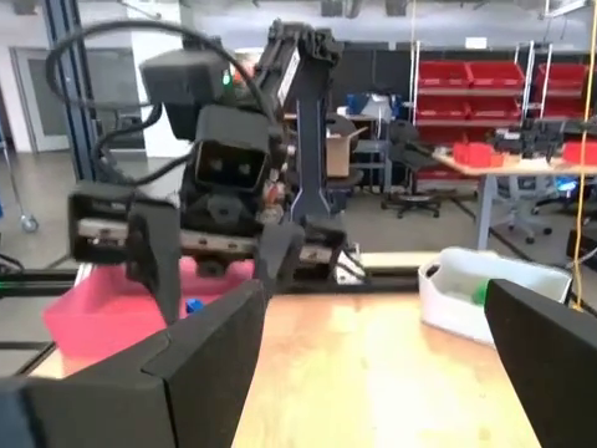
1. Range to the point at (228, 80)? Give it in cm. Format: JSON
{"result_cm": 31.8}
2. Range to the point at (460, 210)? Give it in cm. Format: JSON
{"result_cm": 389.1}
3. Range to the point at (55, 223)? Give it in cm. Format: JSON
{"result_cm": 361.6}
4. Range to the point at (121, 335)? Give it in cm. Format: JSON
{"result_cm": 53.3}
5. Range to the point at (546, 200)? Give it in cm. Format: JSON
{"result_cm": 352.7}
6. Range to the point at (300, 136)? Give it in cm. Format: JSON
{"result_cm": 62.3}
